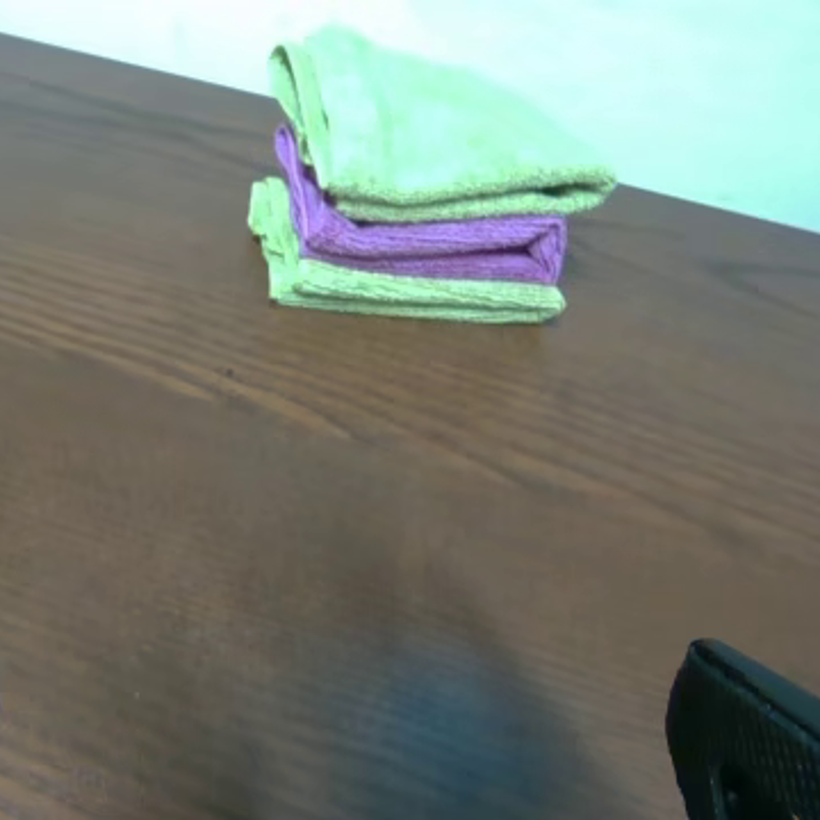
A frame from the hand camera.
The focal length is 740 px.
What side-to-side motion aligns the claw with the green cloth at (429, 146)?
Answer: I need to move sideways to line up with the green cloth at (429, 146), and the move is 0.049 m to the right.
The purple cloth at (506, 249) sits on which side of the fingers, left or right?
Answer: With respect to the fingers, the purple cloth at (506, 249) is located on the right.
How far in front of the tool tip does the purple cloth at (506, 249) sit along the gripper's axis, ignoring sideways offset?
Answer: Measured along the approach axis, the fingertips are short of the purple cloth at (506, 249) by 0.307 m.
Compute the up-down displacement of the green cloth at (429, 146) from the gripper's pointing axis in the tool frame.
Answer: For the arm to point straight at the green cloth at (429, 146), its up/down shift in the gripper's own frame is 0.030 m up.
From the tips of the fingers, how far forward along the approach axis is the green cloth at (429, 146)?
Answer: Projected onto the approach axis, the distance from the fingertips to the green cloth at (429, 146) comes to 0.301 m.
